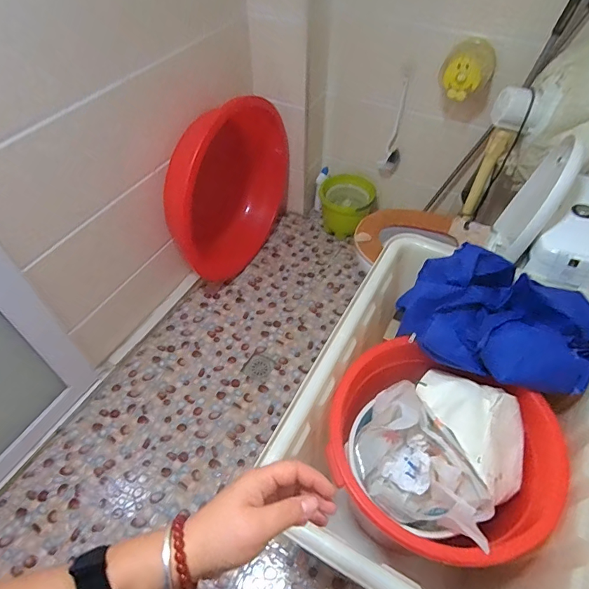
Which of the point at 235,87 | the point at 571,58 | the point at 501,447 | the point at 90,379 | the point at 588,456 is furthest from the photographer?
the point at 235,87

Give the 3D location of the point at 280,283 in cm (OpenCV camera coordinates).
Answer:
(-6.7, -5.1, 190.6)

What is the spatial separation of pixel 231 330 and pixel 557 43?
152.2 cm

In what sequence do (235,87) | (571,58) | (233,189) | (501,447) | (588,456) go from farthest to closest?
(233,189), (235,87), (571,58), (501,447), (588,456)

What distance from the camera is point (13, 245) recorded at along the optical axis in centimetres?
106.3

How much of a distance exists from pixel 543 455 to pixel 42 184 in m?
1.388

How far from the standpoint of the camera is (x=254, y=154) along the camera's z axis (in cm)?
186.4

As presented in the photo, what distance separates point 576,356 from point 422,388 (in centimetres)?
34.7

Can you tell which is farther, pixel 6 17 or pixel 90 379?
pixel 90 379

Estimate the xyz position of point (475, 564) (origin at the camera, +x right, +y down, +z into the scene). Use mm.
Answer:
(322, 482, 731)

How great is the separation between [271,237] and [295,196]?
0.258m

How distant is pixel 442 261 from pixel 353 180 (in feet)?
3.452

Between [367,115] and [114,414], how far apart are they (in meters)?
1.620

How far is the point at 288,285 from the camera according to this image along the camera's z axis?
189.9 cm

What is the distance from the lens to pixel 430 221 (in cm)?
147.8

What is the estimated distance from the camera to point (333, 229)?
209.9 cm

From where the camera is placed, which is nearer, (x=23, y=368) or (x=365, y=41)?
(x=23, y=368)

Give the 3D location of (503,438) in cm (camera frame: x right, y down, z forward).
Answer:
(47.6, 32.8, 93.2)

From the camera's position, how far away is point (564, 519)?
784 mm

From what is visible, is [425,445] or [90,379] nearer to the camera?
[425,445]

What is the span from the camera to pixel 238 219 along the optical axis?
76.21 inches

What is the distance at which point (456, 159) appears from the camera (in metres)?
1.772

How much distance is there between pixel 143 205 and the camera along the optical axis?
1.455 m
